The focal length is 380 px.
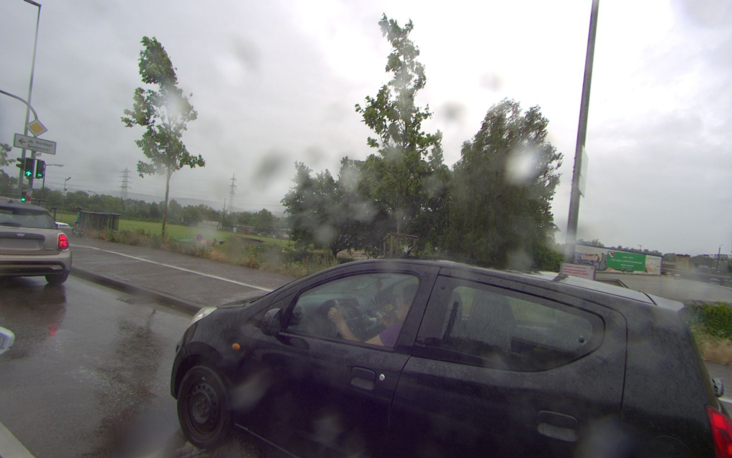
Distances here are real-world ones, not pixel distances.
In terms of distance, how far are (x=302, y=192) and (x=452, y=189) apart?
19.4 m

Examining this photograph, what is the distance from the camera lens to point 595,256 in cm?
4907

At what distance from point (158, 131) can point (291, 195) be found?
27.4 meters

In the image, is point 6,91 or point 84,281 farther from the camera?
point 6,91

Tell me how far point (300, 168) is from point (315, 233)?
24.5 ft

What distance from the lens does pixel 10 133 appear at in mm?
16843

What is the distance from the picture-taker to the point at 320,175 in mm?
45463

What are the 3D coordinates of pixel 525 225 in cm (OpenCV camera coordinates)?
(1384, -113, 3308)

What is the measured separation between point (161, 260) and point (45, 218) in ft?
15.5

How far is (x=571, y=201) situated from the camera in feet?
23.8

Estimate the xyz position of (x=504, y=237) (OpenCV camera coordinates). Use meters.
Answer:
(12.12, -0.14, 33.29)

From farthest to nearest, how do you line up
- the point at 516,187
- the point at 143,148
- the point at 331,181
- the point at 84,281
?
the point at 331,181 > the point at 516,187 > the point at 143,148 > the point at 84,281

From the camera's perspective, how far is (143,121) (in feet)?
50.8

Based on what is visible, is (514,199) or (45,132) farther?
(514,199)

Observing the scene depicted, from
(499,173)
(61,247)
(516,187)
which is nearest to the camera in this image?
(61,247)

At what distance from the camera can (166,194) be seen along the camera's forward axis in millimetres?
16309

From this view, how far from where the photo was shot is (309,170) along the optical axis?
4309cm

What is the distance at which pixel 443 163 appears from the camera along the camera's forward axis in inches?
366

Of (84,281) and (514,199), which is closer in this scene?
(84,281)

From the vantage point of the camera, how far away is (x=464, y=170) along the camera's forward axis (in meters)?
32.8

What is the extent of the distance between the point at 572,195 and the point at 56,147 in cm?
2221

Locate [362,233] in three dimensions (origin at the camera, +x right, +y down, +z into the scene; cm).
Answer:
(-55, -64, 4218)

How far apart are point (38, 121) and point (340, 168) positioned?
104 ft
